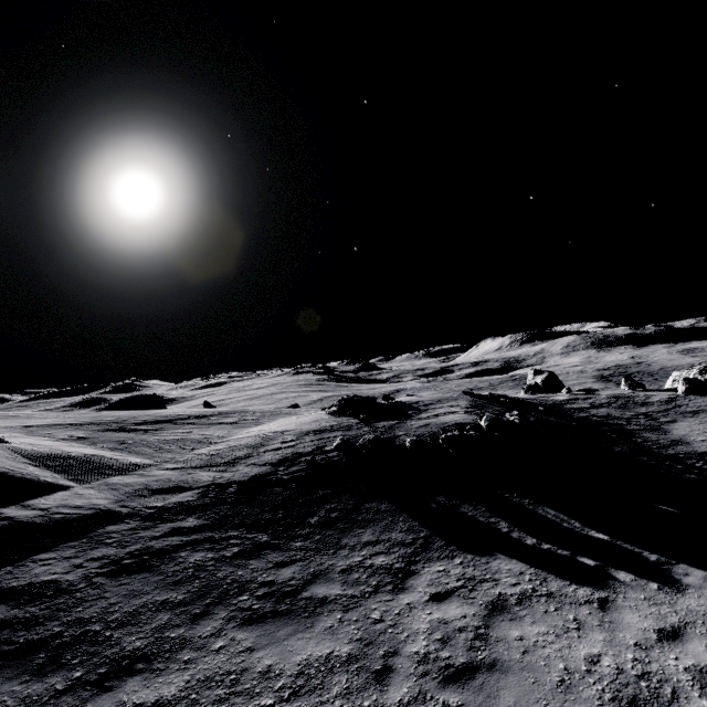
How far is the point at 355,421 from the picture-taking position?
21578 mm

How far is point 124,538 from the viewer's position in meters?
10.7

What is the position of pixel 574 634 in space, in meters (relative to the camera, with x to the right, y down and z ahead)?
(4.13, 5.25, 6.60)

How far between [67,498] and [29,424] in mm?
17763

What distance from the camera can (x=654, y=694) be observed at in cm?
538

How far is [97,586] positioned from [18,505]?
6.38 m

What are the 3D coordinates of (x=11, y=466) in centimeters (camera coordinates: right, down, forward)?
(-1377, 456, 1424)

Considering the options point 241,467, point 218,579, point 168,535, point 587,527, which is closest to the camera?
point 218,579

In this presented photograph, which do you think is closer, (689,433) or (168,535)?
(168,535)

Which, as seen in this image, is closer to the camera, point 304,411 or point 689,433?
point 689,433

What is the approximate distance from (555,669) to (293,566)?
6065 millimetres

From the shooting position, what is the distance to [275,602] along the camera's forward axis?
8008mm

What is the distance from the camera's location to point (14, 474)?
13.6 m

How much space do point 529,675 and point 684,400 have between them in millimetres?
26413

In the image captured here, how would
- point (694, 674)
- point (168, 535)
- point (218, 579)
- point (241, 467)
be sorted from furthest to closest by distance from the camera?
point (241, 467) > point (168, 535) > point (218, 579) > point (694, 674)

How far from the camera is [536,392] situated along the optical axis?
4191cm

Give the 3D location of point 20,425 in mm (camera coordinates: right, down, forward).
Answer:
(-23246, 5050, 24672)

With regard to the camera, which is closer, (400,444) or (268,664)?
(268,664)

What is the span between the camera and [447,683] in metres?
5.84

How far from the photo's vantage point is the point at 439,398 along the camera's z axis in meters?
27.3

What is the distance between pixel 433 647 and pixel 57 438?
24332 millimetres

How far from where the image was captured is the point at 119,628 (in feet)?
23.8

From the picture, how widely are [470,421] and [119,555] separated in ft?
51.4
